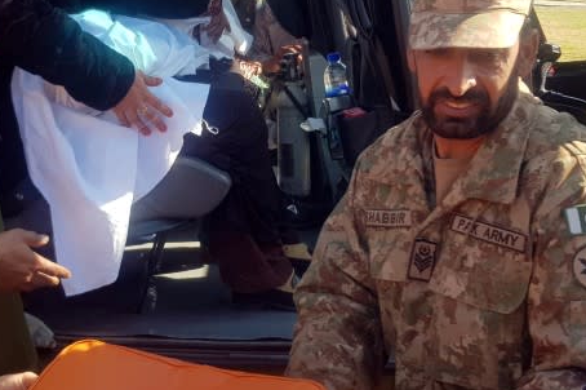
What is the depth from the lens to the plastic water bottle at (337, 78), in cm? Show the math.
Edges: (330, 53), (341, 110)
Physical span across the view: about 23.5 cm
Span in the image = sqrt((341 - 330)^2 + (110 - 53)^2) = 58 px
Focal length: about 990 px
Depth = focal length * physical span / span in the image = 990 * 23.5 / 58 = 401.1 cm
